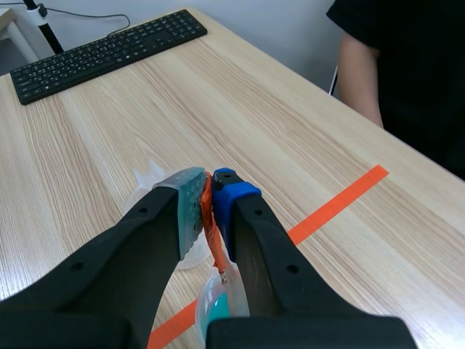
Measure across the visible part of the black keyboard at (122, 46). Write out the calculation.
Real size ≈ 42.2 cm
Opposite edges: (15, 89), (195, 18)
Apparent size = √((195 - 15)² + (89 - 18)²) = 193 px
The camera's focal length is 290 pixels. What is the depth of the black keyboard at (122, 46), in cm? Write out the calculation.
Distance from the camera = focal length × real size / apparent size = 290 × 42.2 / 193 = 63.4 cm
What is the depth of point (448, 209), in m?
0.363
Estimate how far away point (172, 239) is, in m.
0.100
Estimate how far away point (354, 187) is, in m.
0.393
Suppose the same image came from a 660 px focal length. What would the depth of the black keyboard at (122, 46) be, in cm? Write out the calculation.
Distance from the camera = focal length × real size / apparent size = 660 × 42.2 / 193 = 144.3 cm
